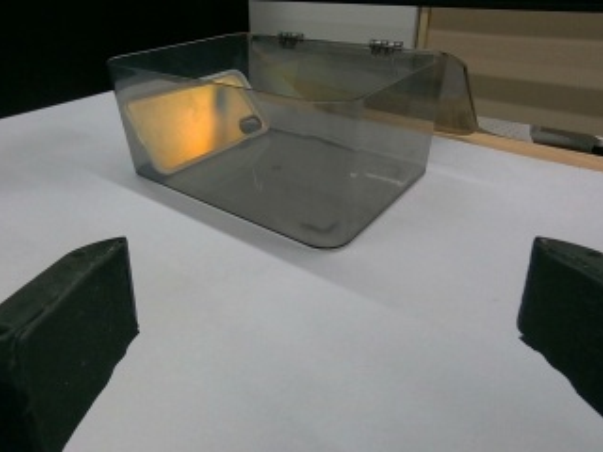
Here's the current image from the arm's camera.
Judging by depth only, is the spot at pixel (202, 21) nearer to the viewer than the spot at pixel (144, 196)? Format: JSON

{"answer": false}

camera to the spot at pixel (326, 368) distance pls
Report lengths in mm. Format: JSON

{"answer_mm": 194}

Is the spot at pixel (228, 238) nearer to the camera than the spot at pixel (140, 172), or the other way round? Format: JSON

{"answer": "spot at pixel (228, 238)"}

Now find how far the spot at pixel (440, 181) is from the spot at pixel (228, 238). Report lengths in mm. Format: JSON

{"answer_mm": 188}

I'm wondering how far the spot at pixel (144, 196) is from the spot at pixel (326, 368). Report lengths in mm. Format: JSON

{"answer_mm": 220}

Estimate how far from the lens the spot at pixel (421, 138) is. Report lengths in mm. Format: JSON

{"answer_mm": 319}

I want to know how far the spot at pixel (440, 181) is from the camera. Report lengths in mm. Format: JSON

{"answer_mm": 353}

